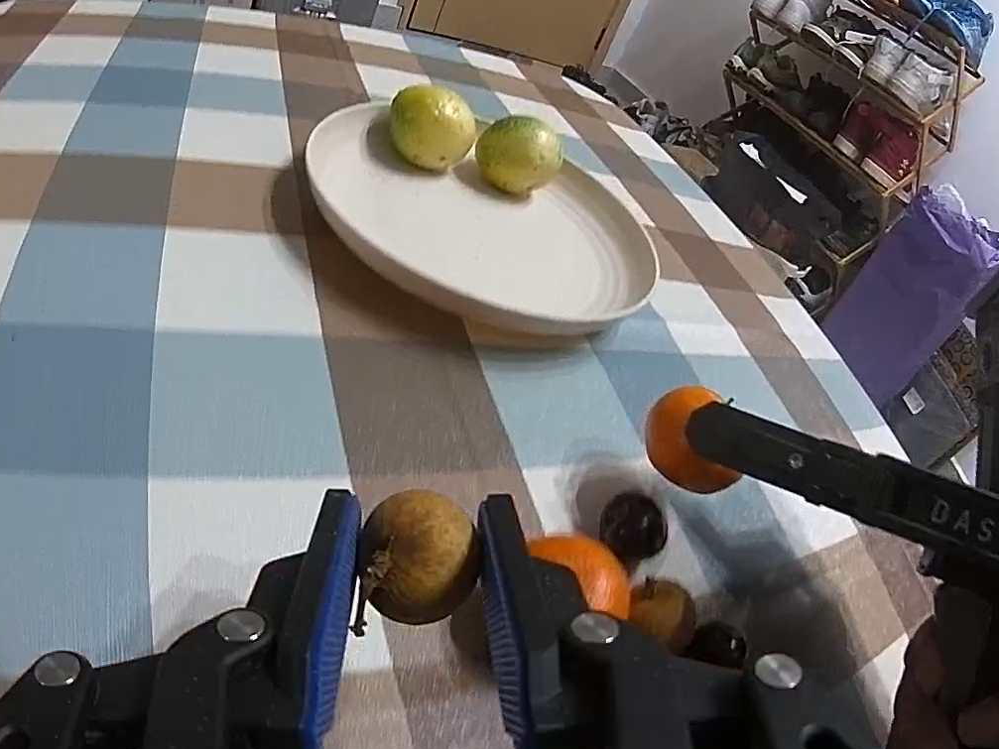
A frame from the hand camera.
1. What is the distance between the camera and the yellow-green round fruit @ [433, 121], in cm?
about 32.7cm
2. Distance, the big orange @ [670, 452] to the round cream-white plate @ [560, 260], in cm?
about 15.6cm
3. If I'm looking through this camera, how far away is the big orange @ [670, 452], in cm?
about 20.3cm
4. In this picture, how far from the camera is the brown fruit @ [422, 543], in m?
about 0.110m
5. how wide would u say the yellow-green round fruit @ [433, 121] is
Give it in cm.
about 5.1cm
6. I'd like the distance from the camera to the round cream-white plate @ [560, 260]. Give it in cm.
about 33.2cm
